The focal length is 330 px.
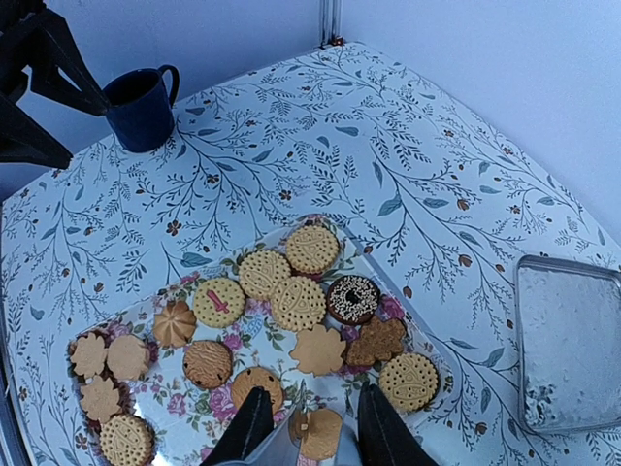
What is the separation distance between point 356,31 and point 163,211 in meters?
0.51

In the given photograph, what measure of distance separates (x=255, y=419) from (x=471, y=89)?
0.53 meters

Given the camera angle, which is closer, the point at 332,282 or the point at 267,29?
the point at 332,282

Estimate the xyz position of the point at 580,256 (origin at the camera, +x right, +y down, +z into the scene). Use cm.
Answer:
(33.0, 3.2, 31.1)

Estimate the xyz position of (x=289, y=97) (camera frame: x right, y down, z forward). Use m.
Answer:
(-0.033, -0.197, 0.462)

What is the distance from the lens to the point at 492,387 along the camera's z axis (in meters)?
0.24

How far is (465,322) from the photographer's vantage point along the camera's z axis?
0.28m

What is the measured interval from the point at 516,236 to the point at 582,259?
10.4cm

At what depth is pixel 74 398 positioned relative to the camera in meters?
0.23

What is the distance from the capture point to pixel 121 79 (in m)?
0.36

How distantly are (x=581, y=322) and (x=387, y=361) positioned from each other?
229 millimetres

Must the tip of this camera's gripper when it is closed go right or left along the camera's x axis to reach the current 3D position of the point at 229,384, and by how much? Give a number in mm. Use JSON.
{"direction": "left", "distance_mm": 68}

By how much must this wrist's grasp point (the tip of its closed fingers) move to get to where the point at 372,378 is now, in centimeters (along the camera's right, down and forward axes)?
(4.8, 6.8, 15.5)

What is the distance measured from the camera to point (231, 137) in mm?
412

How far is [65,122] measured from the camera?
0.39 meters

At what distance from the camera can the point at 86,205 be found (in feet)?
1.15

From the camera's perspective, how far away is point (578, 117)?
1.032 feet

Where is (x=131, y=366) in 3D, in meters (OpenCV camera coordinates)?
(-0.152, 0.114, 0.234)

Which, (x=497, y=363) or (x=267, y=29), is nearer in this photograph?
(x=497, y=363)

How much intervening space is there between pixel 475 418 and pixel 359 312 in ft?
0.47

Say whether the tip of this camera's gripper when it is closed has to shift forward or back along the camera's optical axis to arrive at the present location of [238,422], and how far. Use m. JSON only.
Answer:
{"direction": "back", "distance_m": 0.022}

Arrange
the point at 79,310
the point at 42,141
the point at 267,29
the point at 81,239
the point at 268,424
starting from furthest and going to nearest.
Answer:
the point at 267,29
the point at 81,239
the point at 79,310
the point at 42,141
the point at 268,424

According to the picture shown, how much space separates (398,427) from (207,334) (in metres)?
0.23

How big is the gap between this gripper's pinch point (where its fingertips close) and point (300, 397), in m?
0.17

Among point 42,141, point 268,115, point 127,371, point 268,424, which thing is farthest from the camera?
point 268,115

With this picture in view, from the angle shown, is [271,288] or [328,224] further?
[328,224]

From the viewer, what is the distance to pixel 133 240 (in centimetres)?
32.4
